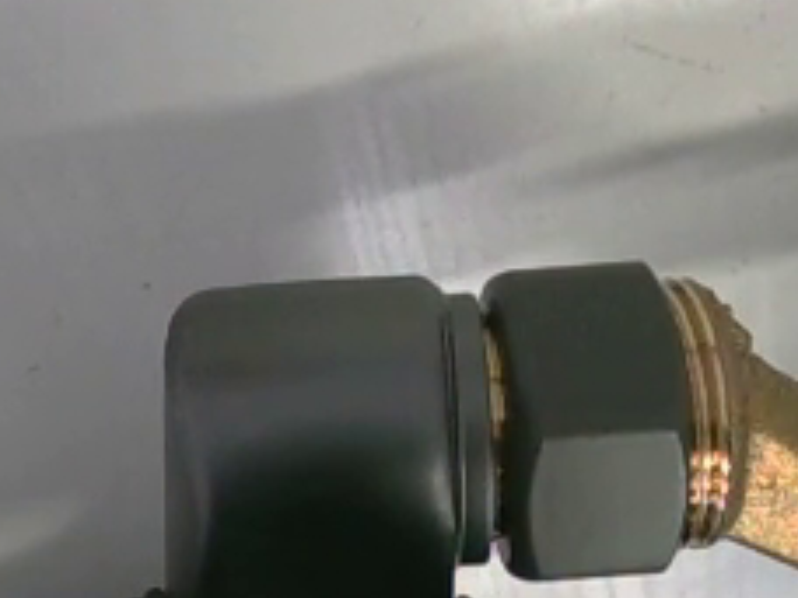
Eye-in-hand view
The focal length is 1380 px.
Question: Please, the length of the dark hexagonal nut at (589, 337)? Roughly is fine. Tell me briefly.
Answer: The longest measurement of the dark hexagonal nut at (589, 337) is around 3cm.

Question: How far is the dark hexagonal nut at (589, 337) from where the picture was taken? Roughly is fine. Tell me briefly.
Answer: From the viewpoint of this photo, the dark hexagonal nut at (589, 337) is 12cm away.

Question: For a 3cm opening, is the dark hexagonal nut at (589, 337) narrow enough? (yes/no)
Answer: yes

